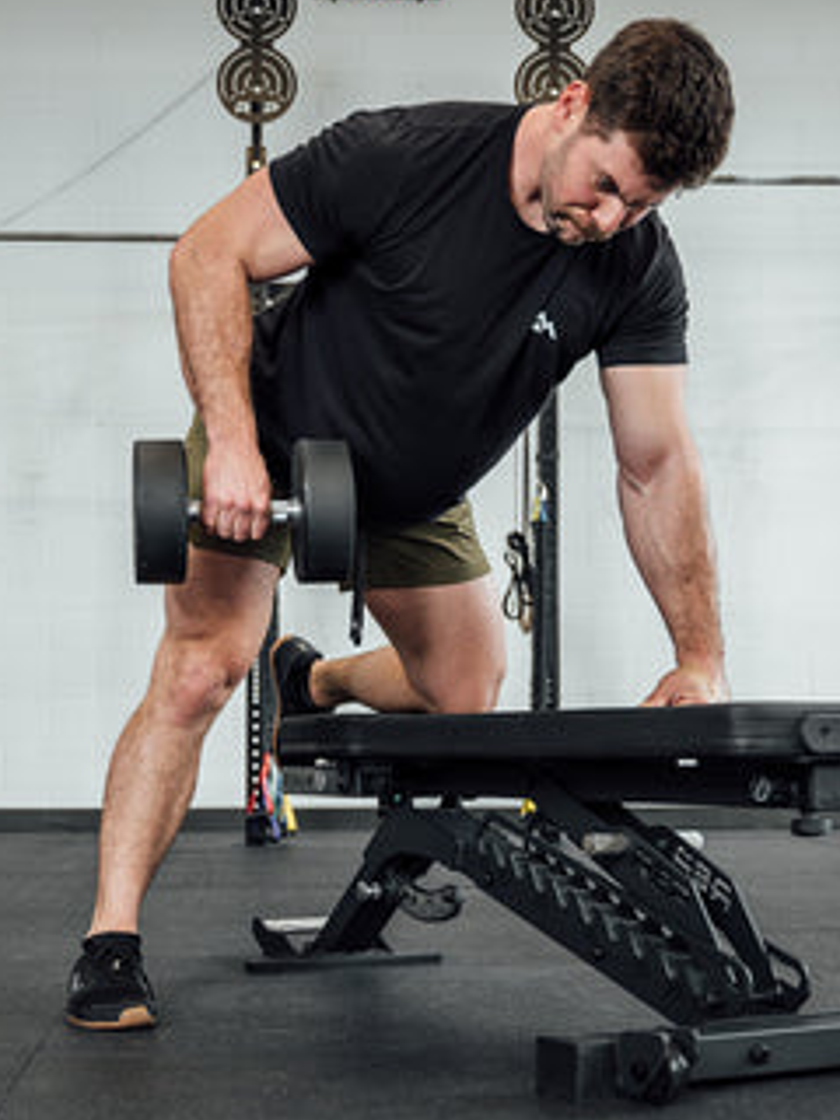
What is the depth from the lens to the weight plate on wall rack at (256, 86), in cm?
451.6
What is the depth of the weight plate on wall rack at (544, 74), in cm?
454.3
